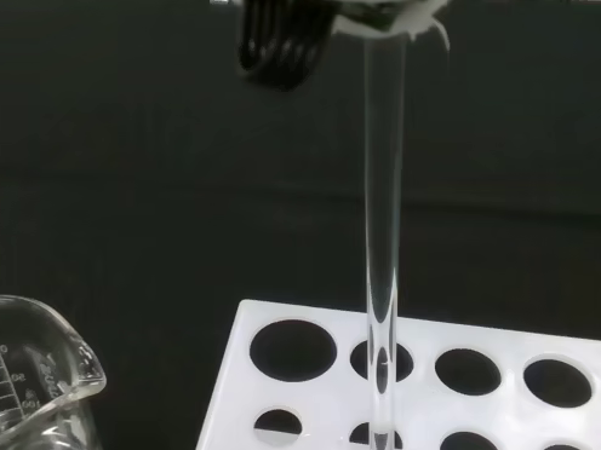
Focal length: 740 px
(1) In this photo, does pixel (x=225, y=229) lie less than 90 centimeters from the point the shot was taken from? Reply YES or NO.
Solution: YES
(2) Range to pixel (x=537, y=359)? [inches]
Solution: ~10.1 inches
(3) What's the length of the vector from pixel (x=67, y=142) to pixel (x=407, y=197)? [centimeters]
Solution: ~24.0 centimeters
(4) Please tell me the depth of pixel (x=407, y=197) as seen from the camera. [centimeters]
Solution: ~46.8 centimeters
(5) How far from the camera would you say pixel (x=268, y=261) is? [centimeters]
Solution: ~42.1 centimeters
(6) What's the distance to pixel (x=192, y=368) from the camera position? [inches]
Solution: ~14.2 inches
